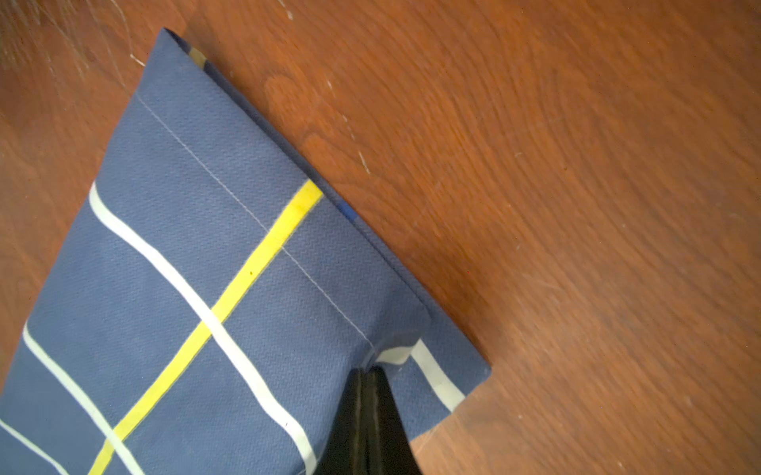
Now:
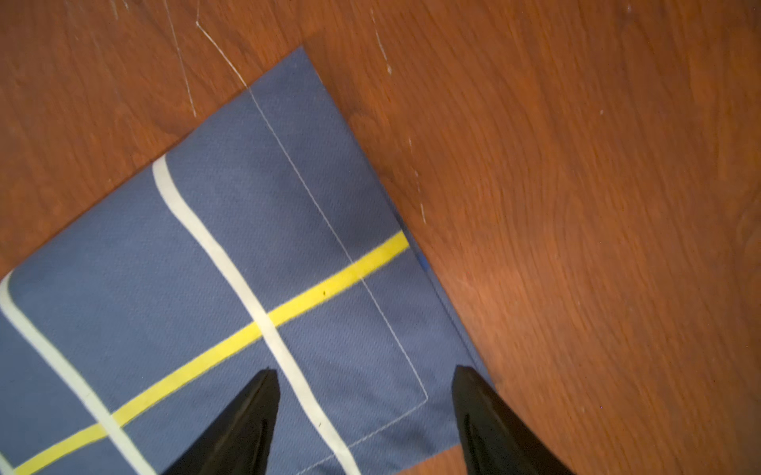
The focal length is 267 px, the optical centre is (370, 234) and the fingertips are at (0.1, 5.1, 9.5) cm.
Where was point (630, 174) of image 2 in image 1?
out of view
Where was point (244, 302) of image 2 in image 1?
[189, 301]
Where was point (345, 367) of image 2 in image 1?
[297, 357]
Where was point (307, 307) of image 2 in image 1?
[241, 293]
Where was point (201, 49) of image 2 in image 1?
[138, 76]
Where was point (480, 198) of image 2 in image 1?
[428, 119]
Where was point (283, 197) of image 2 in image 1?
[184, 180]
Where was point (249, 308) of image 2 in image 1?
[195, 308]
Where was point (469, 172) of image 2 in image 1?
[407, 93]
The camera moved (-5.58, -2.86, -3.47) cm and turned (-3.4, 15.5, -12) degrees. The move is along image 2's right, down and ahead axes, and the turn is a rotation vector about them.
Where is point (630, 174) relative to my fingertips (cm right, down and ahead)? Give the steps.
Match in image 1: out of view, so can't triangulate
Depth by eye ≈ 13.8 cm
Right of the camera ≈ 13.5 cm
Down from the camera ≈ -2.9 cm
Offset = (right, down, depth) - fingertips = (13.5, -2.9, 13.8) - (0.1, 5.1, 9.5) = (13.4, -8.0, 4.3) cm
Between the fingers? no
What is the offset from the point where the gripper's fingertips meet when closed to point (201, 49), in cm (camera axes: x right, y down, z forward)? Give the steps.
Match in image 1: (138, 76)
Lens distortion: small
Without the rotation = (138, 76) rotated by (3.4, -15.5, 12) degrees = (11, -81)
Disparity in x = 11 - 201 = -190 px
Pixels from centre = 11 - 370 = -359 px
Depth = (focal length × move right - pixels from centre × move ahead) / disparity = (267 × (-5.58) - (-359) × (-3.47)) / (-190) = (-1489.86 - 1245.73) / (-190) = -2735.59 / (-190) = 14.4 cm
Right of the camera ≈ -9.1 cm
Down from the camera ≈ -9.3 cm
Offset = (right, down, depth) - fingertips = (-9.1, -9.3, 14.4) - (0.1, 5.1, 9.5) = (-9.2, -14.4, 4.9) cm
Between the fingers? no
